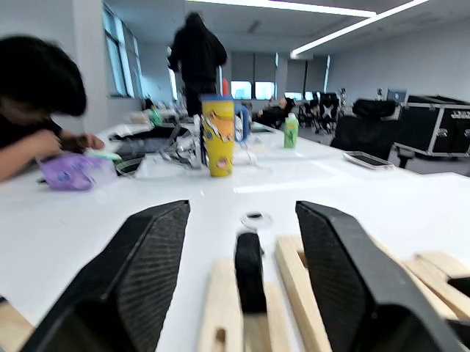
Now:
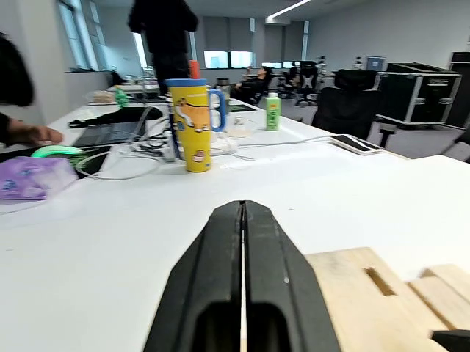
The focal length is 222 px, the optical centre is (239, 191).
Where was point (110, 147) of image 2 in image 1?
[144, 154]
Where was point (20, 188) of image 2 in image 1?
[72, 180]
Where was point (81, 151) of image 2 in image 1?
[119, 157]
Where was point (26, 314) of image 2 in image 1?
[76, 264]
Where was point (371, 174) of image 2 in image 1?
[382, 186]
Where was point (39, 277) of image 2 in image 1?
[87, 241]
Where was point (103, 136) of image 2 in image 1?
[138, 147]
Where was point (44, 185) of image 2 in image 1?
[91, 178]
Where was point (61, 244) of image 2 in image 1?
[105, 220]
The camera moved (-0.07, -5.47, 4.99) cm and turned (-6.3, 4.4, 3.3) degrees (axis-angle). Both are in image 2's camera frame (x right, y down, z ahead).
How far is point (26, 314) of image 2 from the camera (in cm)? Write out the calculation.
In image 1: (76, 264)
Lens distortion: small
Without the rotation = (76, 264) rotated by (6.3, -4.4, -3.3) degrees = (58, 251)
Parallax in y = 251 - 314 = -63 px
Pixels from centre = 251 - 191 = 60 px
Depth = (focal length · move down - pixels from centre · move ahead) / parallax = (222 · (-5.47) - 60 · 4.99) / (-63) = (-1214.34 - 299.4) / (-63) = -1513.74 / (-63) = 24.0 cm
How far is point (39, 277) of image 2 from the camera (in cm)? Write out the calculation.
In image 1: (87, 241)
Lens distortion: small
Without the rotation = (87, 241) rotated by (6.3, -4.4, -3.3) degrees = (67, 227)
Parallax in y = 227 - 277 = -50 px
Pixels from centre = 227 - 191 = 36 px
Depth = (focal length · move down - pixels from centre · move ahead) / parallax = (222 · (-5.47) - 36 · 4.99) / (-50) = (-1214.34 - 179.64) / (-50) = -1393.98 / (-50) = 27.9 cm
